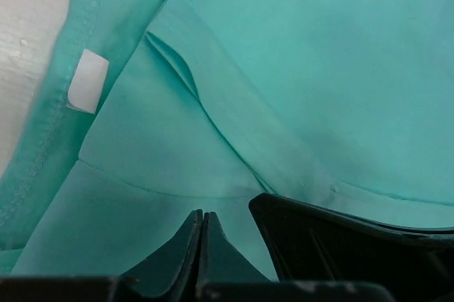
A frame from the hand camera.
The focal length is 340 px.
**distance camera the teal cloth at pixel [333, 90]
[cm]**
25.9 centimetres

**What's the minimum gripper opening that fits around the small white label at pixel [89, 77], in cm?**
1.3 centimetres

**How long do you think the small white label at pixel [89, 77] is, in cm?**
2.7 centimetres

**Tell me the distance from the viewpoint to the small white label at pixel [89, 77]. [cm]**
15.3 centimetres

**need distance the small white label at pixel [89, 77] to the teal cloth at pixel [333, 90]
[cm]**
18.4 centimetres

